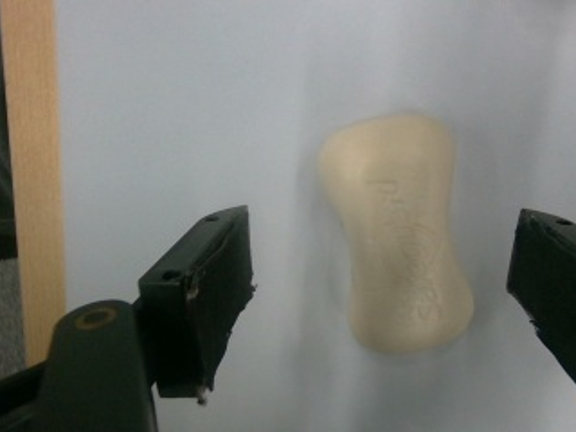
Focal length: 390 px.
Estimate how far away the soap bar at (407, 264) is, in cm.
14.7
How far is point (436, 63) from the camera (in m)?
0.158
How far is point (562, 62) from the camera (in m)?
0.161
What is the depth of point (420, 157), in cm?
13.5
